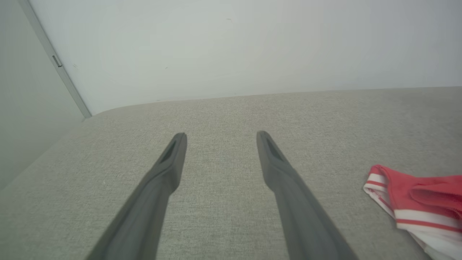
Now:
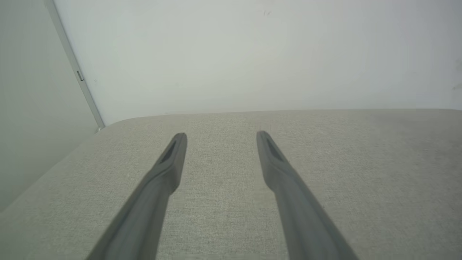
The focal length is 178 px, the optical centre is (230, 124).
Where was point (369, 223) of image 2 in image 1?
[419, 244]
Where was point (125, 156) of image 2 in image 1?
[103, 156]
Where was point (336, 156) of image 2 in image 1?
[365, 150]
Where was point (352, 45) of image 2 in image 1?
[370, 13]
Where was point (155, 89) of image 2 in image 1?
[143, 72]
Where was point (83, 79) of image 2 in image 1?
[61, 65]
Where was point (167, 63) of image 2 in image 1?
[154, 42]
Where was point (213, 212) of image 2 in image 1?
[212, 235]
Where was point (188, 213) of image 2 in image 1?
[178, 237]
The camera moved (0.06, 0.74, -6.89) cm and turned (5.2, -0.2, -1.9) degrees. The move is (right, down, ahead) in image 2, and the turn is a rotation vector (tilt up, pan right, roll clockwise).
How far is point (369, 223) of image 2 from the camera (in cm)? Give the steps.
Match in image 1: (419, 244)
Lens distortion: too large to triangulate
Depth by eye ≈ 20.1 cm
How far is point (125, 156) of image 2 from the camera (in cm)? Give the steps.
Match in image 1: (103, 156)
Lens distortion: small
With the camera's turn undone = (103, 156) rotated by (-5.2, 0.2, 1.9) degrees = (100, 169)
Parallax in x = 100 - 125 = -25 px
Pixels from centre = 100 - 230 = -130 px
Depth = (focal length · move right - pixels from centre · move ahead) / parallax = (178 · 0.06 - (-130) · (-6.89)) / (-25) = (10.68 - 895.7) / (-25) = -885.02 / (-25) = 35.4 cm
